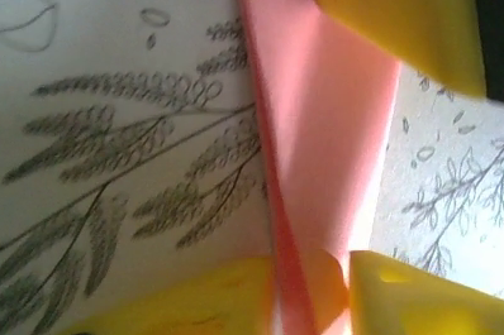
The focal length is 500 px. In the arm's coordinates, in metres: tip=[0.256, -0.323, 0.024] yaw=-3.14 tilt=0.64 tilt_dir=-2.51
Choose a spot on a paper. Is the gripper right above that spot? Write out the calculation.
Paper: pixel (317, 159)
Where the gripper would land: (299, 268)
Error right in the image ≈ 0.005 m
Error up in the image ≈ 0.021 m
Image right, in the arm's axes = (cos(yaw), sin(yaw)) = (cos(-3.14), sin(-3.14)) = (-1.000, -0.002)
Image up, in the arm's axes = (-sin(yaw), cos(yaw)) = (0.002, -1.000)
Move = error right × image right + error up × image up = 0.005 × (-1.000, -0.002) + 0.021 × (0.002, -1.000) = (-0.005, -0.021) m
New position = tip + move = (0.256, -0.323) + (-0.005, -0.021) = (0.251, -0.344) m
Distance to move = √((-0.005)² + (-0.021)²) = 0.022 m
Lined up (within 0.02 m)? 0.022 ≥ 0.02, so no
